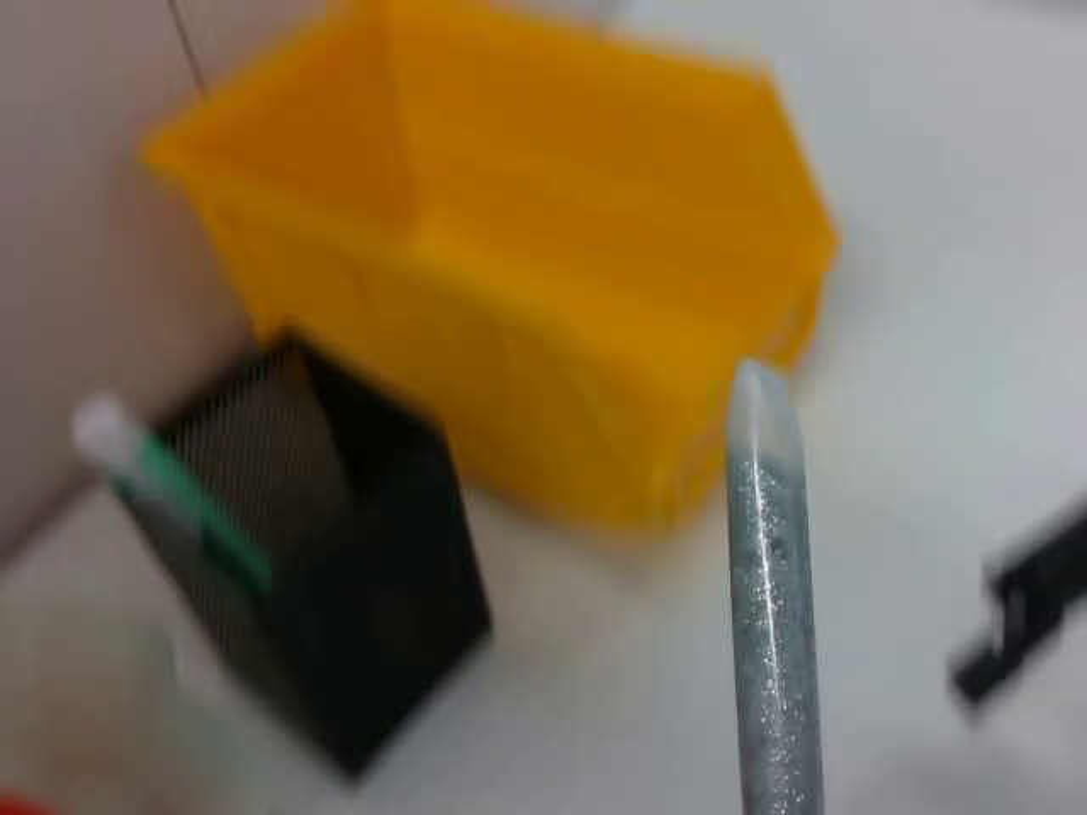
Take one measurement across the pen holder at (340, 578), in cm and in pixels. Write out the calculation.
Actual size: about 12.8 cm
Edge pixels: (189, 405), (452, 668)
Size in pixels = sqrt((452 - 189)^2 + (668 - 405)^2) = 372 px
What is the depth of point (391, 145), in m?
0.481
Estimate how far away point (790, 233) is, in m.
0.399
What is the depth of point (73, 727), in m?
0.345
